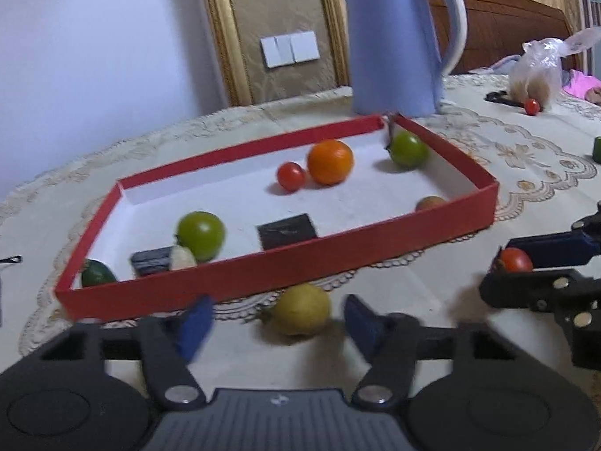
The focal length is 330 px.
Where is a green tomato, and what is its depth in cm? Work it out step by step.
Position in the image: (201, 230)
Endpoints: (183, 217), (219, 250)
Size in pixels = √((219 - 183)² + (250 - 217)²) = 49 px
Real size ≈ 3.4 cm
Depth = focal length · real size / size in pixels = 330 · 3.4 / 49 = 22.9 cm
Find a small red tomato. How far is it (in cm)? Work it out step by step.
Position in the image: (289, 174)
Endpoints: (280, 165), (301, 187)
Size in pixels = √((301 - 280)² + (187 - 165)²) = 30 px
Real size ≈ 2.7 cm
Depth = focal length · real size / size in pixels = 330 · 2.7 / 30 = 29.7 cm
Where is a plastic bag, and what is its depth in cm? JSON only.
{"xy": [534, 77], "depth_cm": 36.5}
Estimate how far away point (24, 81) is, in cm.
69.4
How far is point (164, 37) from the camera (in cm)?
82.3
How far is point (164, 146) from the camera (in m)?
0.523
